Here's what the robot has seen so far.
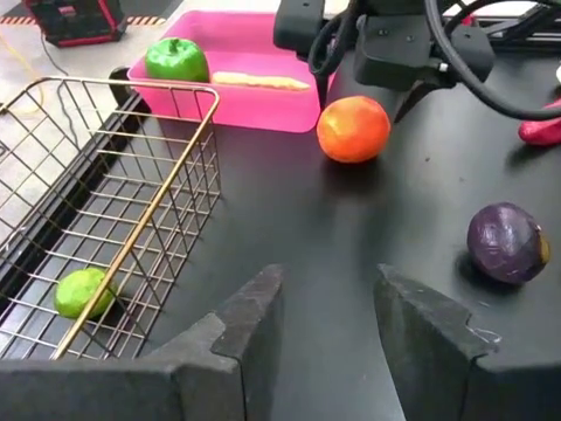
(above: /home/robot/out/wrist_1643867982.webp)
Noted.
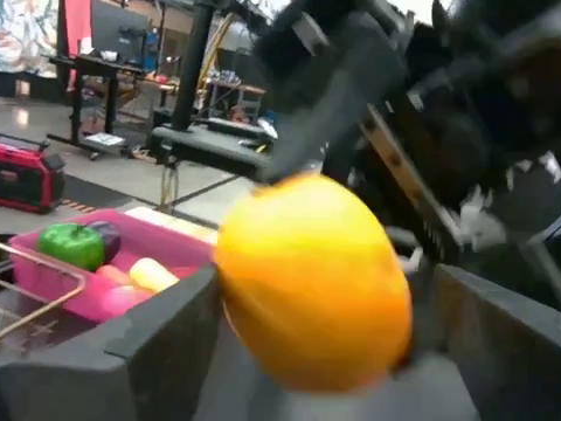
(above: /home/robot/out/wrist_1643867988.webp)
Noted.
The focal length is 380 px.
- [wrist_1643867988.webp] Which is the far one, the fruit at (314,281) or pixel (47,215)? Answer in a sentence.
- Pixel (47,215) is farther.
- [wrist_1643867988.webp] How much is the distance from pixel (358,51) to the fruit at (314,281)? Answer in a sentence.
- That's roughly 9.2 centimeters.
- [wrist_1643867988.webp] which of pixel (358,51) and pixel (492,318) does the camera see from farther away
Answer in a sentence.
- The more distant is pixel (358,51).
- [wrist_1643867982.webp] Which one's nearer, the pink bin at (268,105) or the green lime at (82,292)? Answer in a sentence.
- It looks like the green lime is nearer.
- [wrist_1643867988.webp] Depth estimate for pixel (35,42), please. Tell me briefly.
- 510.0 centimeters from the camera.
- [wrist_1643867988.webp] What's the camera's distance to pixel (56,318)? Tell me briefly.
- About 46.6 centimeters from the camera.
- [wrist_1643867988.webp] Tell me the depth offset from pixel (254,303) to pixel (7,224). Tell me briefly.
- 234.5 centimeters farther.
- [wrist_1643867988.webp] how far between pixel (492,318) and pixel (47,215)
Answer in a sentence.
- They're about 308.6 centimeters apart.
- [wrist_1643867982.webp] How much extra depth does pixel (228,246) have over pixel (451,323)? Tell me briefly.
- Roughly 32.2 centimeters farther from the camera.
